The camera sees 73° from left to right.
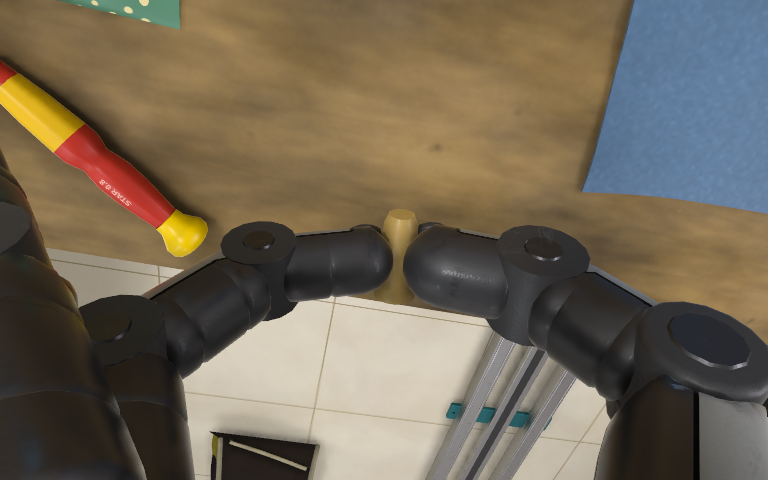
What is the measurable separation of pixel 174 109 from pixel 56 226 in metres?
0.071

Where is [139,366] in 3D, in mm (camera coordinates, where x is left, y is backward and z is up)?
(38, -81, -20)

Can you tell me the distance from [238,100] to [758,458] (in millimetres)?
158

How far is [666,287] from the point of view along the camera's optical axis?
0.216 metres

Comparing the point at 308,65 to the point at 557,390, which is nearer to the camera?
the point at 308,65

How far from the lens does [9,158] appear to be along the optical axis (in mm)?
179

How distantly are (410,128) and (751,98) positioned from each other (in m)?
0.111

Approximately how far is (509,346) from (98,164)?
119.4 centimetres

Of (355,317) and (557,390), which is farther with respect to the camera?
(557,390)

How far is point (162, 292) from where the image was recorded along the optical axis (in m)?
0.095

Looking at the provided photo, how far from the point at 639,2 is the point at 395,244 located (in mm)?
106

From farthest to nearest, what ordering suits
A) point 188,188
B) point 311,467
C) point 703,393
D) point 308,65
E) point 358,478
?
1. point 358,478
2. point 311,467
3. point 188,188
4. point 308,65
5. point 703,393

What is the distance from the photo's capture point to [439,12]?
0.503ft

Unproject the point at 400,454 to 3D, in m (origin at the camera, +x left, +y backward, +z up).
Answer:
(-0.050, -1.582, -0.656)

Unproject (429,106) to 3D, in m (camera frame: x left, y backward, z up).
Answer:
(-0.015, -0.170, 0.044)

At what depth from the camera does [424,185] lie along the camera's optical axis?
0.187 m

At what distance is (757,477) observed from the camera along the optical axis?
68 mm

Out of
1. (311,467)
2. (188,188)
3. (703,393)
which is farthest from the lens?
(311,467)

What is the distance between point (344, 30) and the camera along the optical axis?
156 millimetres

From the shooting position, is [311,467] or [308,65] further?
[311,467]

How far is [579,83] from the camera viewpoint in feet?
0.545

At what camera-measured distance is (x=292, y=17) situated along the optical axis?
15.4 centimetres

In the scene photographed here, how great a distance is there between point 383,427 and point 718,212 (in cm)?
142.7
